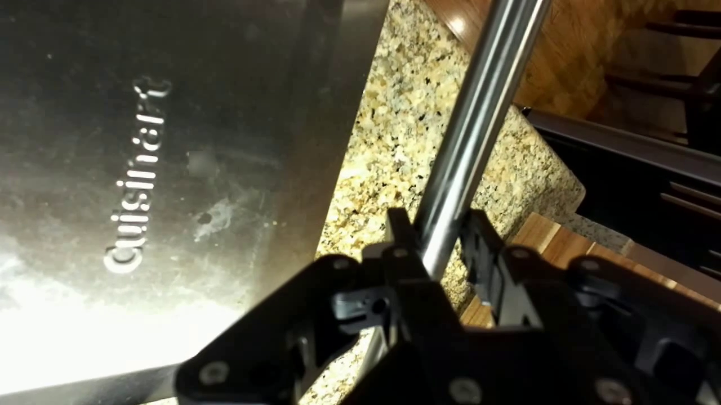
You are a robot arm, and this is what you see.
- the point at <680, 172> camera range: 0.620 metres.
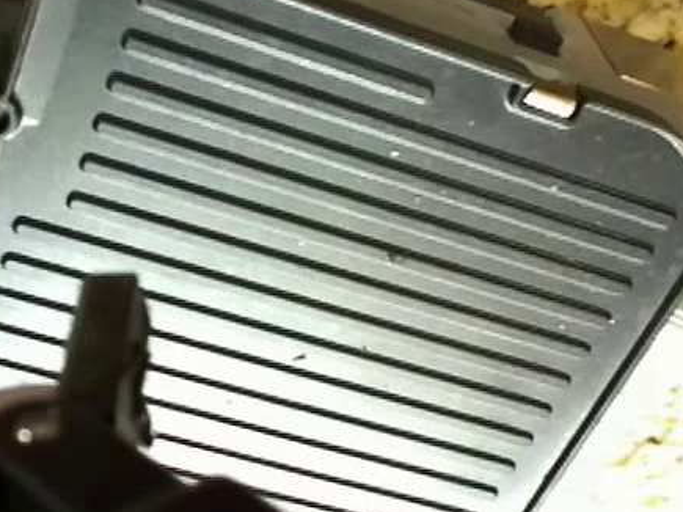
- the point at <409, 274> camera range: 0.391 metres.
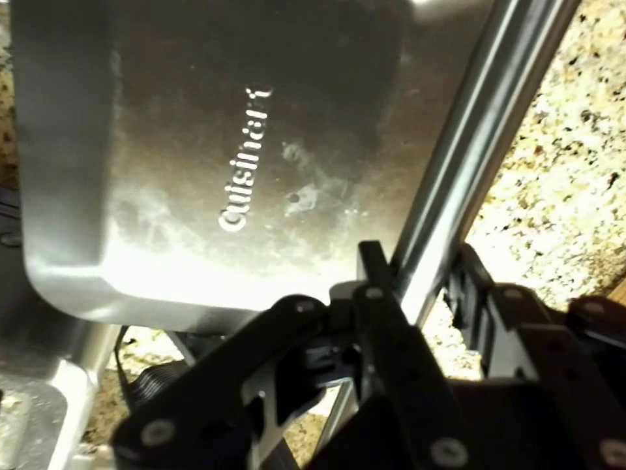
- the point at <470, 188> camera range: 0.139 metres.
